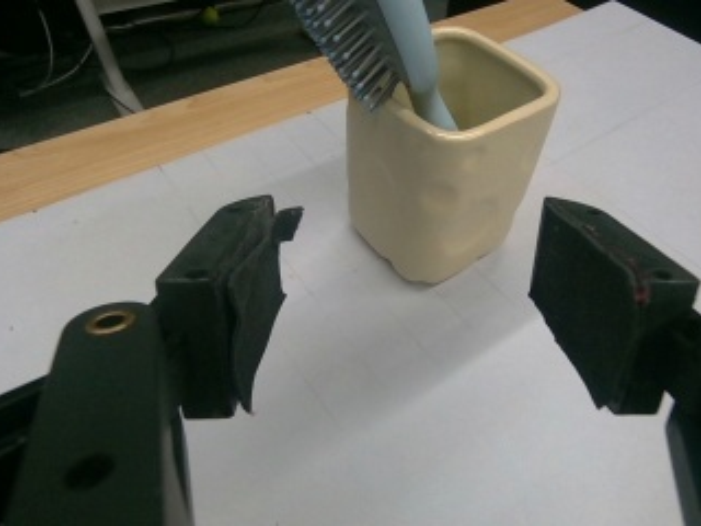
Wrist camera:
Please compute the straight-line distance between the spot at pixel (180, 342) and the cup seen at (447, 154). 0.145 m.
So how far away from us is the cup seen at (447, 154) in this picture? 0.193 m.
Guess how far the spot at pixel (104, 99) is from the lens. 1.534 m.
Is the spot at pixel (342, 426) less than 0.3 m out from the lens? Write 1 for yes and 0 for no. 1
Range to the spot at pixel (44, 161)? 0.368 m.
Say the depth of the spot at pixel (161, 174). 0.332 m.
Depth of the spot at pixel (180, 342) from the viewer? 0.078 m.
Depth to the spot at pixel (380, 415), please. 0.227 m.
